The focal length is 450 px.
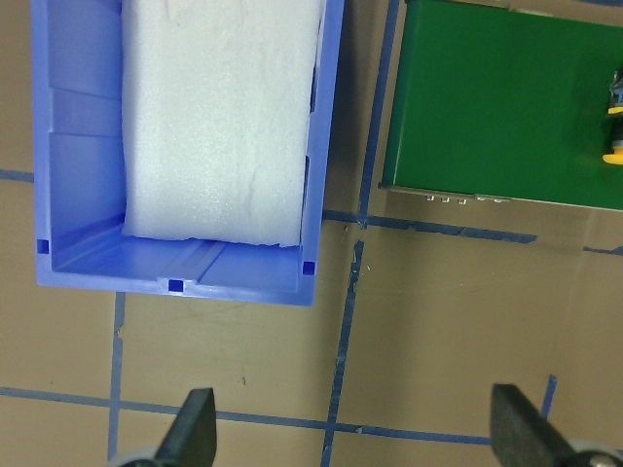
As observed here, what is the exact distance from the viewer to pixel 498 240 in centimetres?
46.9

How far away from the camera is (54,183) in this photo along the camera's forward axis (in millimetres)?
318

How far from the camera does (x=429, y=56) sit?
1.191 ft

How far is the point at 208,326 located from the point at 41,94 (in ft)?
0.888

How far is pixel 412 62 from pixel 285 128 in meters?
0.122

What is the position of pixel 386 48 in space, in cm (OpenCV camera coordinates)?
(6.9, -17.8, 42.8)

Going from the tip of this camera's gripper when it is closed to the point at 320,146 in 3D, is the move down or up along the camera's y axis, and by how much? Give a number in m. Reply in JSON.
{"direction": "up", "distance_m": 0.118}

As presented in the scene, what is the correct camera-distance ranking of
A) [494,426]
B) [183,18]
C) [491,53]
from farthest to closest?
1. [183,18]
2. [491,53]
3. [494,426]

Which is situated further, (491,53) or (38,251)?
(491,53)

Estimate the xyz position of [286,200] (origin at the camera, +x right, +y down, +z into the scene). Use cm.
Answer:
(-2.6, -3.2, 42.2)

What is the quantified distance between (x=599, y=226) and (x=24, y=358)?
24.54 inches

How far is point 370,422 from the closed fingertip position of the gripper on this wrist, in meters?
0.382

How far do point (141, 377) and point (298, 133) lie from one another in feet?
1.018

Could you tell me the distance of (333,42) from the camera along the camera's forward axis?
0.297 metres

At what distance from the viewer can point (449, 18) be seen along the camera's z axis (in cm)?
35.7

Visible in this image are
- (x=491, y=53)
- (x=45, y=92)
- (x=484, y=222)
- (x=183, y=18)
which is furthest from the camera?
(x=484, y=222)

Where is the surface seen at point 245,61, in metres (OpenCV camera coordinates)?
(-0.060, -0.153, 0.397)

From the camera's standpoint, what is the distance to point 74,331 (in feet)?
1.563

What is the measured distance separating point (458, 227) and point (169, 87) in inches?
12.19

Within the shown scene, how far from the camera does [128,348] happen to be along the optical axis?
0.482 m

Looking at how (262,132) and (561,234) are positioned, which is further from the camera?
(561,234)

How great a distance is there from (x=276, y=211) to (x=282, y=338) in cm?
14.6

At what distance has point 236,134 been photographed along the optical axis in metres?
0.408

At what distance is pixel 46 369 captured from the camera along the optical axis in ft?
1.588

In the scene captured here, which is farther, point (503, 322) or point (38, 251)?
point (503, 322)

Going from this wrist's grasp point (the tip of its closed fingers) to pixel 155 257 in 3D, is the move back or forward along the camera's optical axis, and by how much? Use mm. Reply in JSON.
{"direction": "forward", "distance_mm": 218}

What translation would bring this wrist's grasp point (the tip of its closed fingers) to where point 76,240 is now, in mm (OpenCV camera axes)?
(-197, -53, 191)
